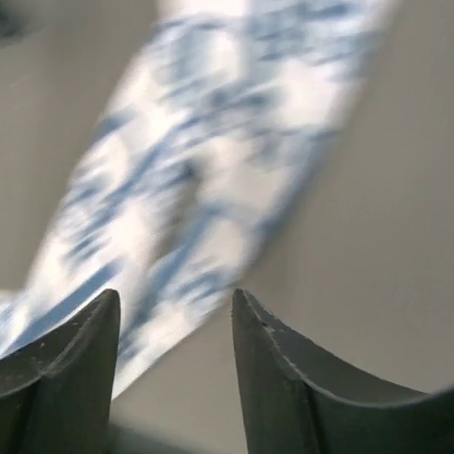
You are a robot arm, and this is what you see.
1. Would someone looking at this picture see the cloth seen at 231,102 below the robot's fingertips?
No.
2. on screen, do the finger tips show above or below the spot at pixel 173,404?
In the image, the finger tips are above the spot at pixel 173,404.
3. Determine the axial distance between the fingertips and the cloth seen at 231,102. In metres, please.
About 0.15 m, forward only.
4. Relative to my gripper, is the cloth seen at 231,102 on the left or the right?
Right, no doubt.
